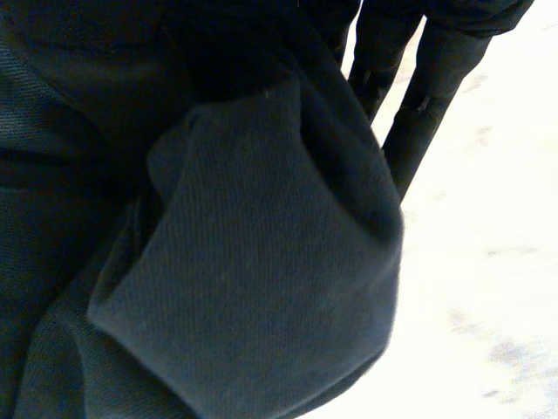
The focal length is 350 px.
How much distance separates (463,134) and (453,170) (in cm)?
5.6

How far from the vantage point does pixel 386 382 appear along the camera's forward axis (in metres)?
0.493

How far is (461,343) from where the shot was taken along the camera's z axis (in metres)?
0.466

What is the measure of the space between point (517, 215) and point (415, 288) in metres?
0.170

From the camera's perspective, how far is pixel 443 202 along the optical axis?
503 mm

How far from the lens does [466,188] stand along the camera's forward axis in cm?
49.5

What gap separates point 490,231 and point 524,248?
0.045 m

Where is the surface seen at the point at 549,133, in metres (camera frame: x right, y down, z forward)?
(0.376, -0.101, 0.467)

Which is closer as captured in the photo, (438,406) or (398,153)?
(398,153)

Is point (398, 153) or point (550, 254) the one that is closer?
point (398, 153)

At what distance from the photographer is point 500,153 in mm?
485

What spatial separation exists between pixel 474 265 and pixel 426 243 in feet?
0.225

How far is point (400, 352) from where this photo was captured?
0.493 metres

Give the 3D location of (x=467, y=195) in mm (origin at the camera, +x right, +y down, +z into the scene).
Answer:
(277, -17, 493)

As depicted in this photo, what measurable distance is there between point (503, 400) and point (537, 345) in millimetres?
83

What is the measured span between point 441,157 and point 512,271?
7.26 inches

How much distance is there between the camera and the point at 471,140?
1.648ft

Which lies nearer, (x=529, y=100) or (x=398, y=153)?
(x=398, y=153)

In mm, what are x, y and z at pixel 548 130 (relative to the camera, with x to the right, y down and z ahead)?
(375, -105, 468)

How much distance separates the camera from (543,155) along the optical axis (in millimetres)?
465

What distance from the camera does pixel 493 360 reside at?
450 millimetres
